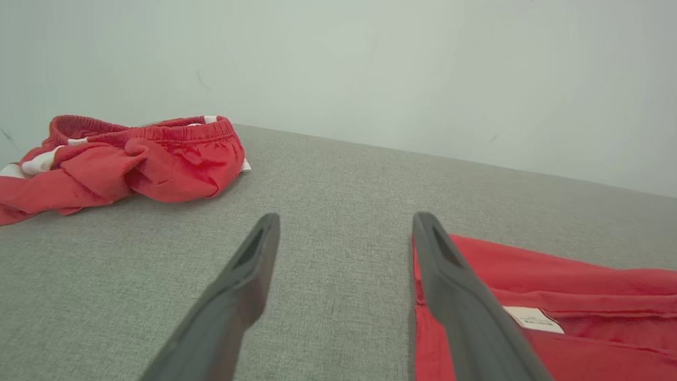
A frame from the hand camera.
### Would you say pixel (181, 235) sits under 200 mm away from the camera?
no

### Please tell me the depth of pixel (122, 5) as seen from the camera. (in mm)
Roughly 611 mm from the viewpoint.

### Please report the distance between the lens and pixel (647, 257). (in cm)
The depth is 32.8 cm.

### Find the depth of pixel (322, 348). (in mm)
That's 209 mm.

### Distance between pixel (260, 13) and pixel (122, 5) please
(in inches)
Estimated: 9.9 in.

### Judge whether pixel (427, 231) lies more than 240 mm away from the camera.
no

